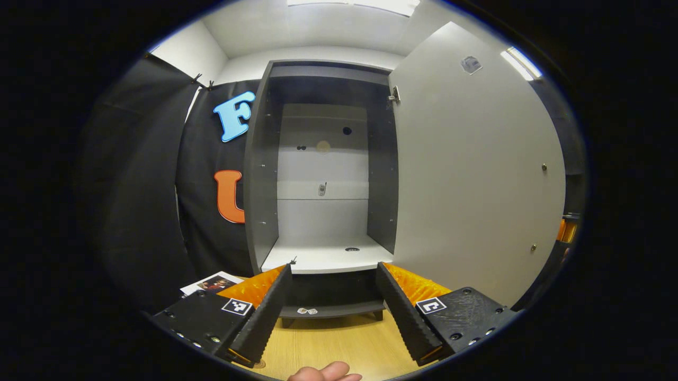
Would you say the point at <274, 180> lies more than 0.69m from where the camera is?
No
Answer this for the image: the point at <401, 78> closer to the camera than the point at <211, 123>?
Yes
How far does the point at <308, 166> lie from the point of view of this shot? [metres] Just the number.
0.594
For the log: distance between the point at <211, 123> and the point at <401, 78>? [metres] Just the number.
0.938
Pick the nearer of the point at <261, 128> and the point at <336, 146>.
point at <261, 128>
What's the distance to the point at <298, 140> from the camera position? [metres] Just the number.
0.589
